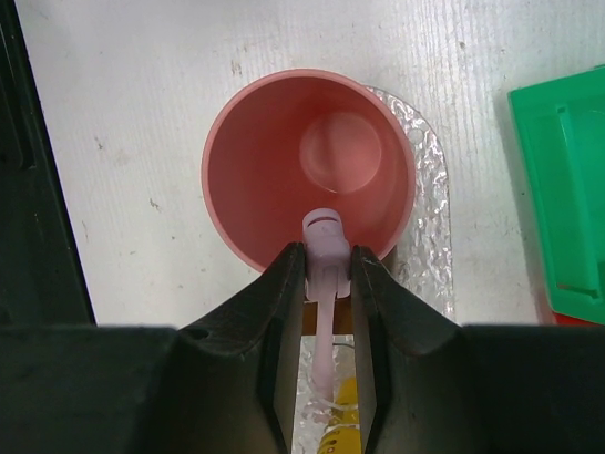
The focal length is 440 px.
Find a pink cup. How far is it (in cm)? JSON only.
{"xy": [236, 174], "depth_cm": 18.0}
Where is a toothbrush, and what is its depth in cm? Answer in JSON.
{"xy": [325, 231], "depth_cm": 14.3}
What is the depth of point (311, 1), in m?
0.25
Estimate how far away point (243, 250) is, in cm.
16.6
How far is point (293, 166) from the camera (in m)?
0.25
